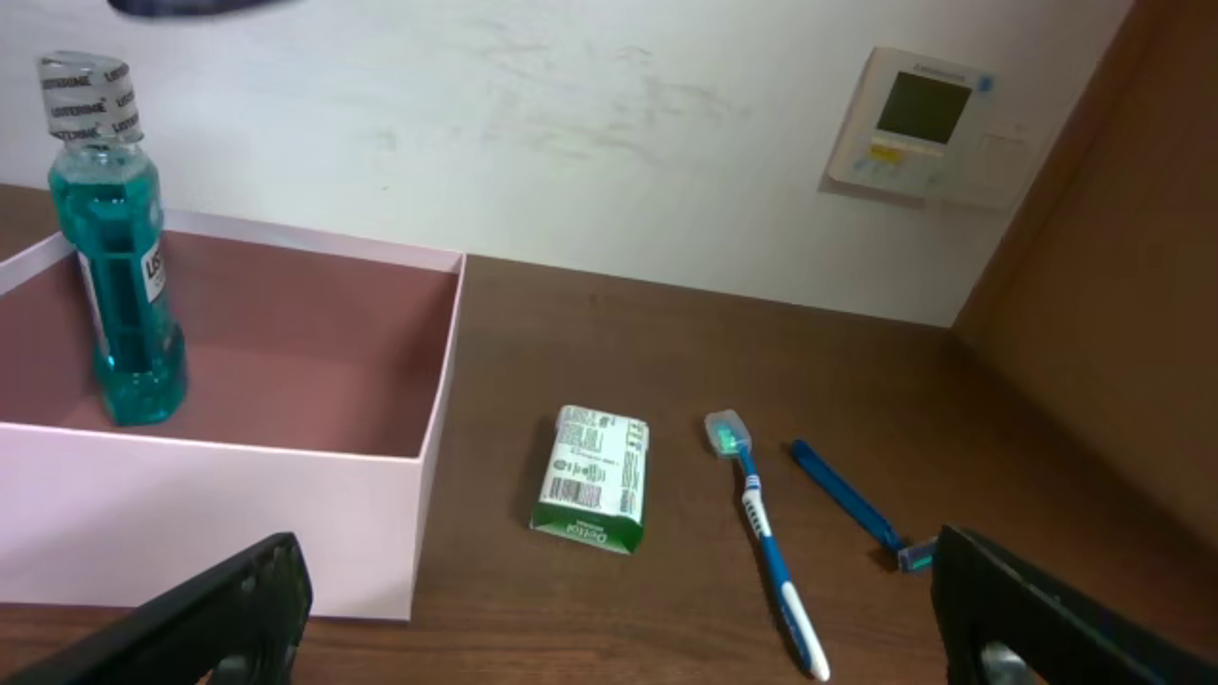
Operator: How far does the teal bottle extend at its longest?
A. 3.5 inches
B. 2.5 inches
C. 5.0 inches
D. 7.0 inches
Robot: D
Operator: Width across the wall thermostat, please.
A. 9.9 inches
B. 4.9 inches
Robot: B
